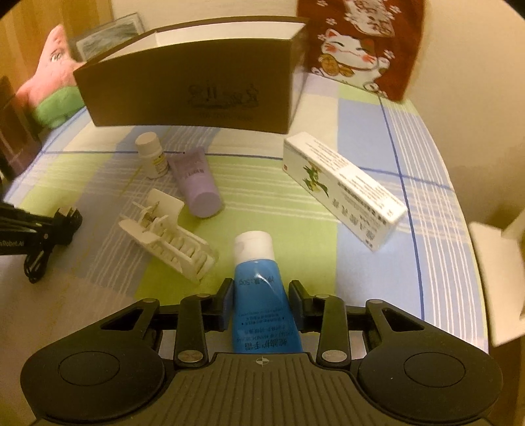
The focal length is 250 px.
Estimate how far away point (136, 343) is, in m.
0.058
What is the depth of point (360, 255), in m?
0.188
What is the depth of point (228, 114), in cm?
27.4
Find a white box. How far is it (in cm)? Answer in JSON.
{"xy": [358, 200], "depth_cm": 17.8}
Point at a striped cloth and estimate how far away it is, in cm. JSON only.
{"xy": [423, 271], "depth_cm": 17.5}
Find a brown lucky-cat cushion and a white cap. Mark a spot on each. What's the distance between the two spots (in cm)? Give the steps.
Brown lucky-cat cushion: pixel (363, 43), depth ≈ 30.1 cm
White cap: pixel (254, 244), depth ≈ 14.1 cm
Gap in the image plane ≈ 36.3 cm
Depth gap = 30.1 - 14.1 = 16.0 cm
Straight-line distance = √(gap in the image plane² + depth gap²) = √(36.3² + 16.0²) = 39.7 cm
